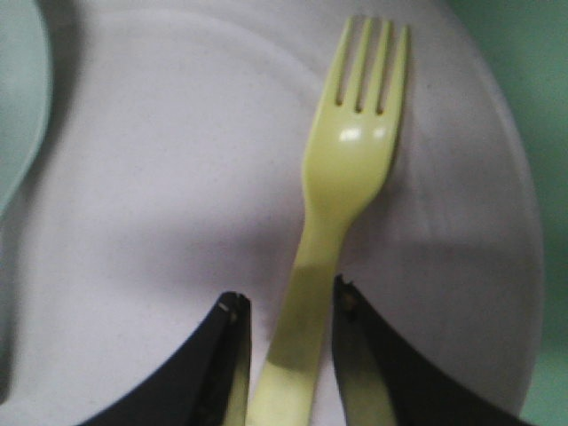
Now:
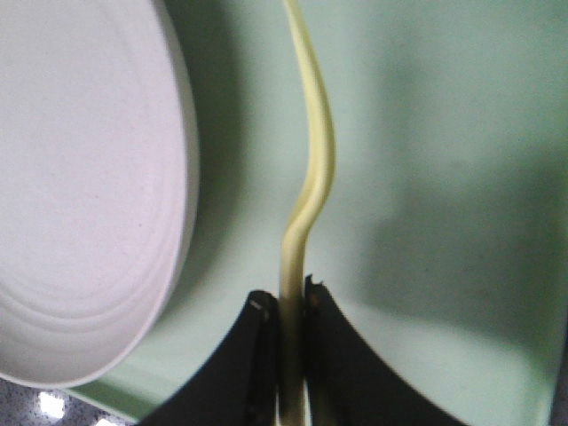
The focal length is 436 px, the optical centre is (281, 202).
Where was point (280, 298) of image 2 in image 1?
on the gripper
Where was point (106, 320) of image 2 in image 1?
out of view
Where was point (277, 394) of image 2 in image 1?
on the gripper
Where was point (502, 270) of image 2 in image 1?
out of view
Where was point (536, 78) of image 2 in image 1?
out of view
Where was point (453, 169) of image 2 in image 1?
out of view
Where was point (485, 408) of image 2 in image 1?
out of view
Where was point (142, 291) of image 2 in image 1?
out of view
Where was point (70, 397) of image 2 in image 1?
out of view
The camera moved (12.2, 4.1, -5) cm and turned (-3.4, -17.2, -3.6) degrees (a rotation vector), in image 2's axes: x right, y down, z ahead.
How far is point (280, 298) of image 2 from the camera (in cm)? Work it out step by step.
Match in image 1: it moves with the camera, so can't triangulate
Depth ≈ 10.9 cm
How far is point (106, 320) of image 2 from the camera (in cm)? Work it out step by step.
Match in image 1: out of view, so can't triangulate
Depth ≈ 20.3 cm
